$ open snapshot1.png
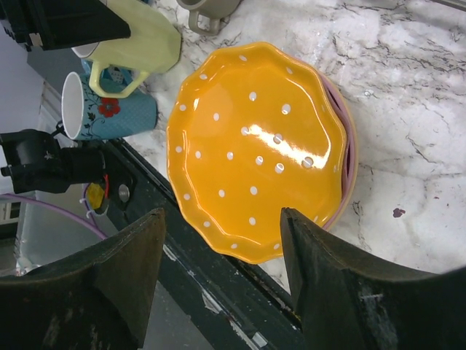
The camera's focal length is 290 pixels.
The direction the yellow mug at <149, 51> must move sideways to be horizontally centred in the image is right.
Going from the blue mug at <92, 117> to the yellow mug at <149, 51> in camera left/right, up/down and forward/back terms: 6.6 cm right, 7.5 cm up and 0.1 cm back.
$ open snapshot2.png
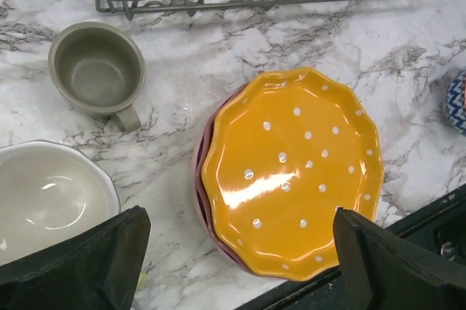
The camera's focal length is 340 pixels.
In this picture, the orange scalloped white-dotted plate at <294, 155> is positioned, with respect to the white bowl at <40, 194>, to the right.
